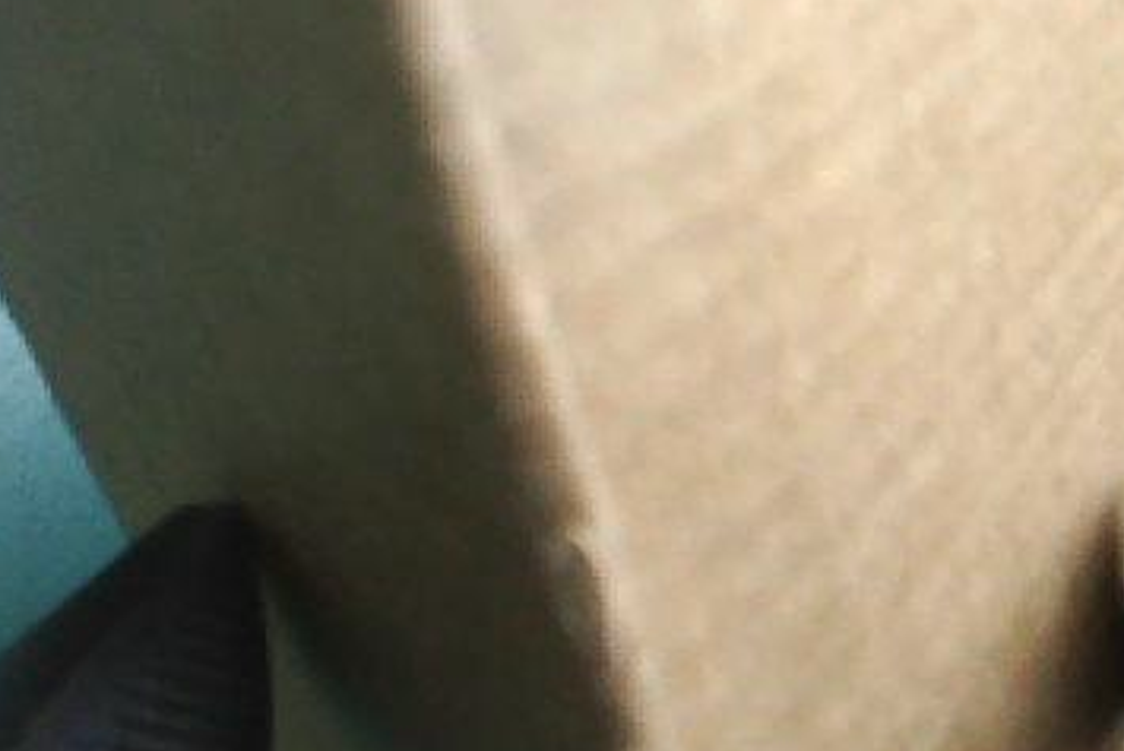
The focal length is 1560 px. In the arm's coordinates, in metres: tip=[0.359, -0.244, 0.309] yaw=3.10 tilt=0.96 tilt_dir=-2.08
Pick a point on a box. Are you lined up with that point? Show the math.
Box: at (574, 42)
Where the gripper would land if lowered straight down: (705, 605)
Error right in the image: about -0.036 m
Error up in the image: about 0.015 m
Image right, in the arm's axes = (cos(yaw), sin(yaw)) = (cos(3.10), sin(3.10)) = (-0.999, 0.042)
Image up, in the arm's axes = (-sin(yaw), cos(yaw)) = (-0.042, -0.999)
Move = error right * image right + error up * image up = -0.036 * (-0.999, 0.042) + 0.015 * (-0.042, -0.999) = (0.035, -0.016) m
New position = tip + move = (0.359, -0.244) + (0.035, -0.016) = (0.394, -0.260) m
Distance to move = sqrt(0.035^2 + (-0.016)^2) = 0.038 m
Lined up (within 0.02 m)? 0.038 >= 0.02, so no
